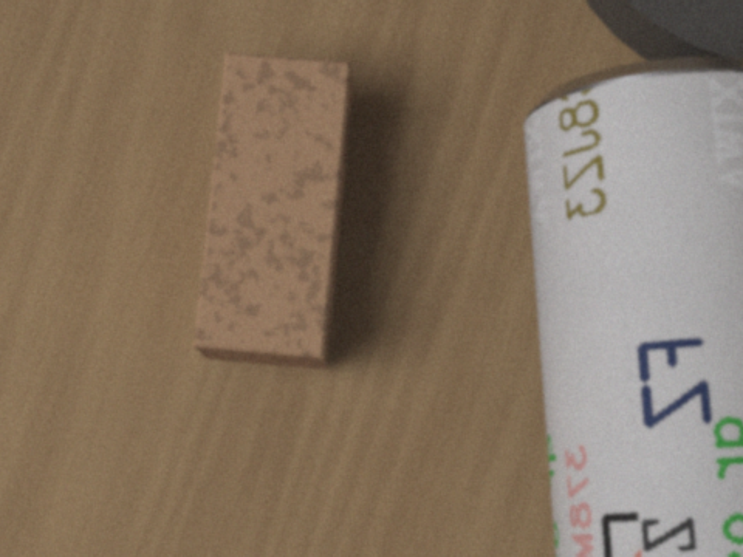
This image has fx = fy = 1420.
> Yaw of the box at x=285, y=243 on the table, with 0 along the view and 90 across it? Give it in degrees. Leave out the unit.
3
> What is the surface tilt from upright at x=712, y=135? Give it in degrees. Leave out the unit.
86
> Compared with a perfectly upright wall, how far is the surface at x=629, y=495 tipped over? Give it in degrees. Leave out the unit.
50
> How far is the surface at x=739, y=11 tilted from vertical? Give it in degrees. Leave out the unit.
90
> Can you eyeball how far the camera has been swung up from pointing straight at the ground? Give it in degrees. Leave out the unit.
9
